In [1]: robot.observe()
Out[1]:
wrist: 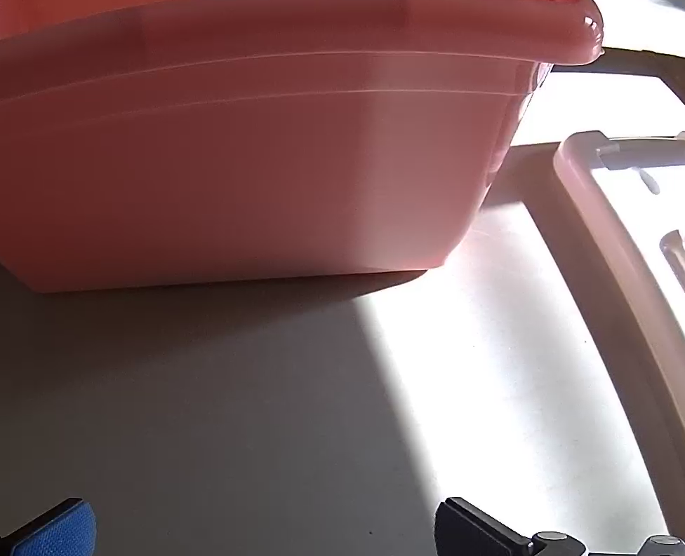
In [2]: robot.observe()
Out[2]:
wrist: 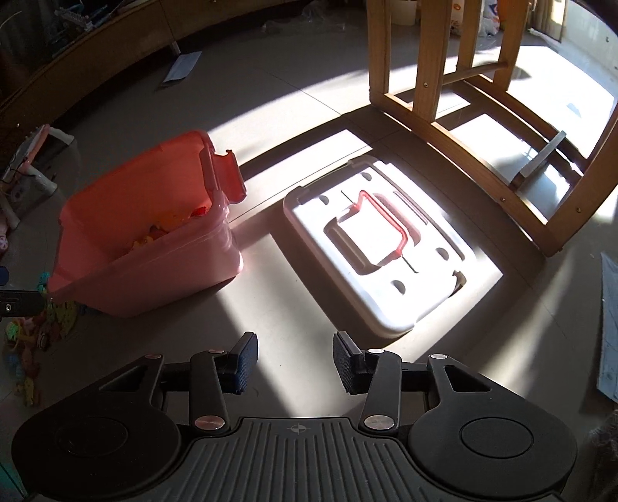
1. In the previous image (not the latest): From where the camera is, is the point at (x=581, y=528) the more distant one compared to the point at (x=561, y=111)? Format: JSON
{"result": false}
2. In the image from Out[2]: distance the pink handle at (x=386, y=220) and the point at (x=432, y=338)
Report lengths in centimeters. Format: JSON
{"result_cm": 18.6}
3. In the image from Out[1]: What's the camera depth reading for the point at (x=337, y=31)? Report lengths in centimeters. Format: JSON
{"result_cm": 12.7}
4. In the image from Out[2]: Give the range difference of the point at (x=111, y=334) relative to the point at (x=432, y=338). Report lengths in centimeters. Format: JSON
{"result_cm": 7.0}
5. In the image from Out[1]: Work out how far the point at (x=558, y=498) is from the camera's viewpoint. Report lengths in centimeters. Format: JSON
{"result_cm": 21.0}
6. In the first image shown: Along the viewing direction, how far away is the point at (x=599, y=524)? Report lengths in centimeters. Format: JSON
{"result_cm": 20.3}
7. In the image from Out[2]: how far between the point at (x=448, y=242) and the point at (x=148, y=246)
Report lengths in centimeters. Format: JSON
{"result_cm": 39.8}
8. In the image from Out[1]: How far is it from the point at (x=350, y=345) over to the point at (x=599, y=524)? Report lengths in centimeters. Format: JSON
{"result_cm": 14.9}
